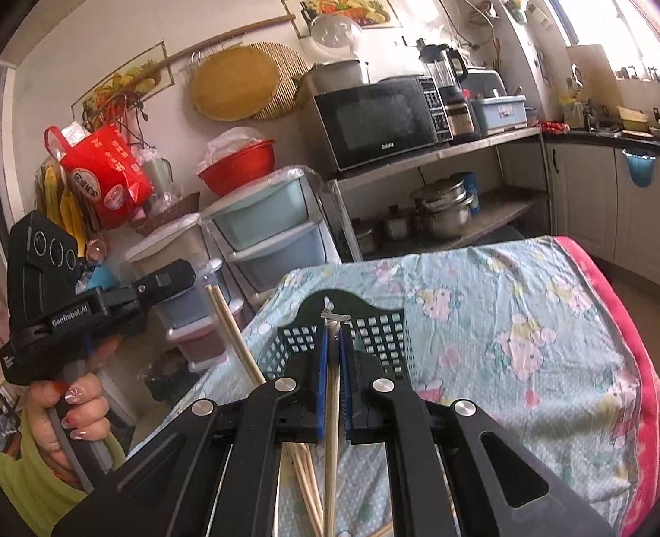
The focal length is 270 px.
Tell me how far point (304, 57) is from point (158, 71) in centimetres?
67.7

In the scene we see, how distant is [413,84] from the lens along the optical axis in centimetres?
73.2

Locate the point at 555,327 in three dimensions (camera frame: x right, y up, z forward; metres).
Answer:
(0.334, -0.088, 0.280)

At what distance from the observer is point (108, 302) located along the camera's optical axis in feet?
0.367

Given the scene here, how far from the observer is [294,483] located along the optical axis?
23.7cm

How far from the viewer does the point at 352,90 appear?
693 mm

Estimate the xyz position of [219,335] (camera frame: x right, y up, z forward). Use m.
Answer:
(-0.384, -0.233, 0.850)

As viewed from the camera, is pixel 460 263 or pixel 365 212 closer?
pixel 460 263

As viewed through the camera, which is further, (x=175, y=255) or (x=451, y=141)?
(x=451, y=141)

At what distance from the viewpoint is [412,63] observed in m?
1.015

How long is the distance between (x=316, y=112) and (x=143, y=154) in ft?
2.400

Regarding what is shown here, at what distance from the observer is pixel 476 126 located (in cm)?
81.9

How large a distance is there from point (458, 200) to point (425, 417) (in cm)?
97.3

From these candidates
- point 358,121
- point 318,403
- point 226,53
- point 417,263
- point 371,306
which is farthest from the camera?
point 226,53

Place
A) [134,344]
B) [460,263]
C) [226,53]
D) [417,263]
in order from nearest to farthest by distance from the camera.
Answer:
[460,263]
[417,263]
[226,53]
[134,344]

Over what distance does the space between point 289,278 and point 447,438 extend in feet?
2.366

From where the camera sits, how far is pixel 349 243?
2.704 ft

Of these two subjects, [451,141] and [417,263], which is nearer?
[417,263]

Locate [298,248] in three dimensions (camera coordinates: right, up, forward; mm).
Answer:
(-99, 63, 825)

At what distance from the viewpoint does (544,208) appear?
1079 mm

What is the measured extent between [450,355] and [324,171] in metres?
0.764

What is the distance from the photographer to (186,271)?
0.527 feet

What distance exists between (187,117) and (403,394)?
4.003ft
